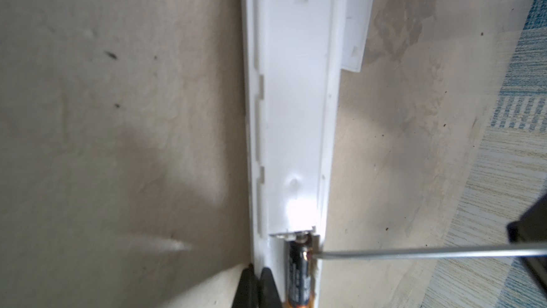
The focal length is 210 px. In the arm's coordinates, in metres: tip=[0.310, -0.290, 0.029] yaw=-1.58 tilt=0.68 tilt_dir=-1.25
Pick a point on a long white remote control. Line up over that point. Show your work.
Long white remote control: at (292, 107)
Spot straight below the gripper: (238, 264)
Error right in the picture ≈ 0.004 m
Error up in the picture ≈ 0.071 m
Picture right, in the arm's axes = (cos(yaw), sin(yaw)) = (cos(-1.58), sin(-1.58)) = (-0.009, -1.000)
Picture up, in the arm's axes = (-sin(yaw), cos(yaw)) = (1.000, -0.009)
Move = error right × picture right + error up × picture up = 0.004 × (-0.009, -1.000) + 0.071 × (1.000, -0.009) = (0.071, -0.005) m
Target = tip + move = (0.310, -0.290) + (0.071, -0.005) = (0.381, -0.295) m
Distance to move = √(0.071² + (-0.005)²) = 0.071 m
Lined up before the move (within 0.02 m)? 0.071 ≥ 0.02, so no
